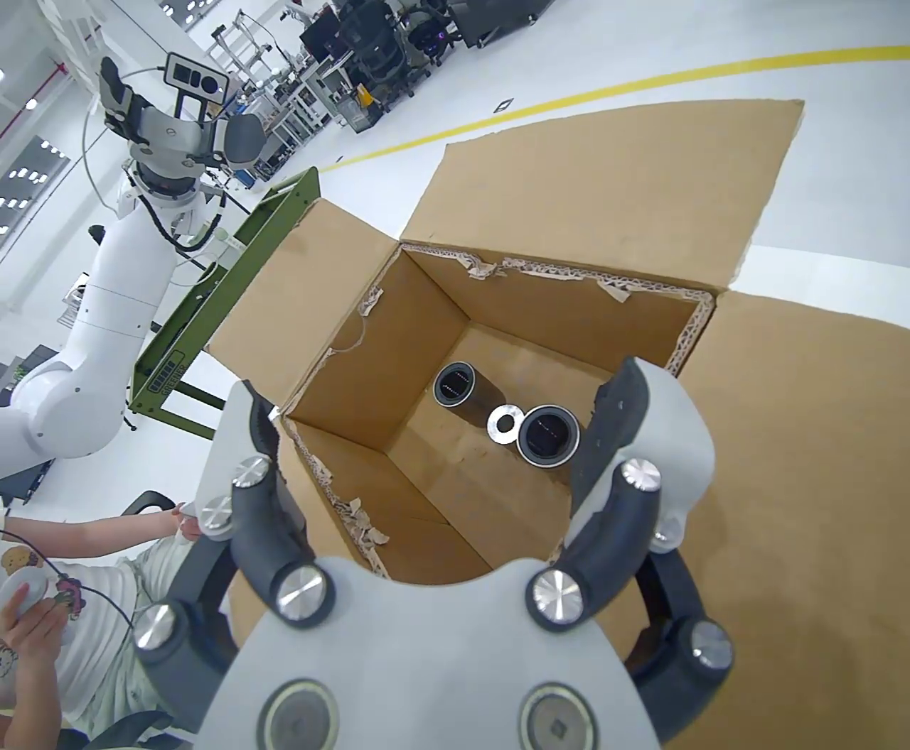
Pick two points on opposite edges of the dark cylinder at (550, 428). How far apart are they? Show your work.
Actual span ≈ 5.1 cm
Edge pixels: (542, 468), (555, 405)
Apparent span = √((555 - 542)² + (468 - 405)²) = 64 px
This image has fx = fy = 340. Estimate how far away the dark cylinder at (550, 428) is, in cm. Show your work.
Depth = focal length × actual span / apparent span = 340 × 5.1 / 64 = 27.1 cm
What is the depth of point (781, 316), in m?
0.134
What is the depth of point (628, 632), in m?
0.117
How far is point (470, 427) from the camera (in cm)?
39.1
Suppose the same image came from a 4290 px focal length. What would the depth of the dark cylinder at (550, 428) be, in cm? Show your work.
Depth = focal length × actual span / apparent span = 4290 × 5.1 / 64 = 341.9 cm
